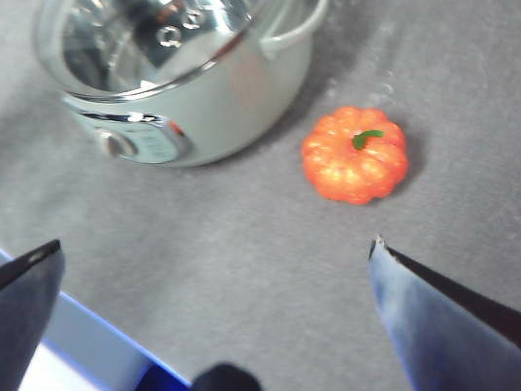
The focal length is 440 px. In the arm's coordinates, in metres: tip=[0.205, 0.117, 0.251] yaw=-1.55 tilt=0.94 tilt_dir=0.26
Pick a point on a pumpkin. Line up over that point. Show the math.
Pumpkin: at (353, 152)
Going straight down, the gripper lands at: (312, 357)
Error right in the picture ≈ 0.053 m
Error up in the picture ≈ 0.139 m
Picture right, in the arm's axes = (cos(yaw), sin(yaw)) = (cos(-1.55), sin(-1.55)) = (0.021, -1.000)
Picture up, in the arm's axes = (-sin(yaw), cos(yaw)) = (1.000, 0.021)
Move = error right × picture right + error up × picture up = 0.053 × (0.021, -1.000) + 0.139 × (1.000, 0.021) = (0.140, -0.050) m
Target = tip + move = (0.205, 0.117) + (0.140, -0.050) = (0.345, 0.067) m
Distance to move = √(0.140² + (-0.050)²) = 0.149 m
Lined up before the move (within 0.02 m)? 0.149 ≥ 0.02, so no
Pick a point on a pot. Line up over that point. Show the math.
Pot: at (201, 101)
Going straight down, the gripper lands at: (312, 357)
Error right in the picture ≈ -0.054 m
Error up in the picture ≈ 0.171 m
Picture right, in the arm's axes = (cos(yaw), sin(yaw)) = (cos(-1.55), sin(-1.55)) = (0.021, -1.000)
Picture up, in the arm's axes = (-sin(yaw), cos(yaw)) = (1.000, 0.021)
Move = error right × picture right + error up × picture up = -0.054 × (0.021, -1.000) + 0.171 × (1.000, 0.021) = (0.170, 0.058) m
Target = tip + move = (0.205, 0.117) + (0.170, 0.058) = (0.375, 0.175) m
Distance to move = √(0.170² + 0.058²) = 0.180 m
Lined up before the move (within 0.02 m)? 0.180 ≥ 0.02, so no
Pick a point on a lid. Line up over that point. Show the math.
Lid: at (157, 8)
Going straight down, the gripper lands at: (312, 357)
Error right in the picture ≈ -0.126 m
Error up in the picture ≈ 0.351 m
Picture right, in the arm's axes = (cos(yaw), sin(yaw)) = (cos(-1.55), sin(-1.55)) = (0.021, -1.000)
Picture up, in the arm's axes = (-sin(yaw), cos(yaw)) = (1.000, 0.021)
Move = error right × picture right + error up × picture up = -0.126 × (0.021, -1.000) + 0.351 × (1.000, 0.021) = (0.348, 0.133) m
Target = tip + move = (0.205, 0.117) + (0.348, 0.133) = (0.553, 0.250) m
Distance to move = √(0.348² + 0.133²) = 0.373 m
Lined up before the move (within 0.02 m)? 0.373 ≥ 0.02, so no
